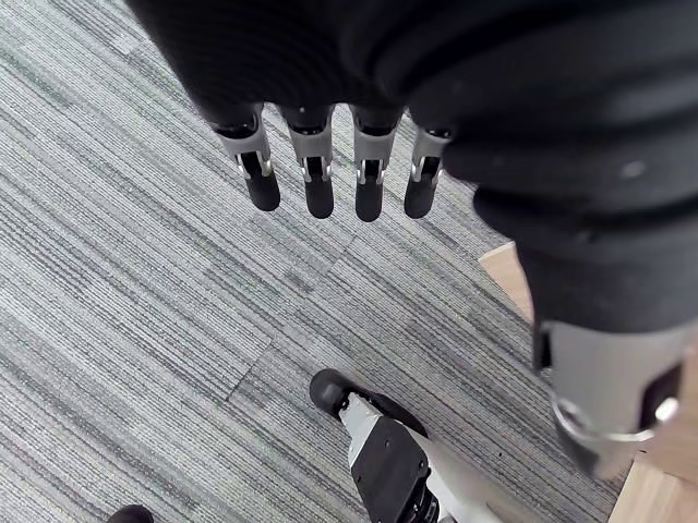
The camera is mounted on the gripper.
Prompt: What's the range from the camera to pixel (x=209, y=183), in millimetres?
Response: About 510 millimetres.

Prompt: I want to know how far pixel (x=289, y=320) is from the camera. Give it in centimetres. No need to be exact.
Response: About 49 centimetres.

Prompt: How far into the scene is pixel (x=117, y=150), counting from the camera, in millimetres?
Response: About 495 millimetres.

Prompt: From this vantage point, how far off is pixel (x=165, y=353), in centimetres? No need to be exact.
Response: About 45 centimetres.

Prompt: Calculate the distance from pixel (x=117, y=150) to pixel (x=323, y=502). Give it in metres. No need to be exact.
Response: About 0.58 metres.

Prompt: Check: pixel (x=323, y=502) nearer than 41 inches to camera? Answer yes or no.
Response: Yes.

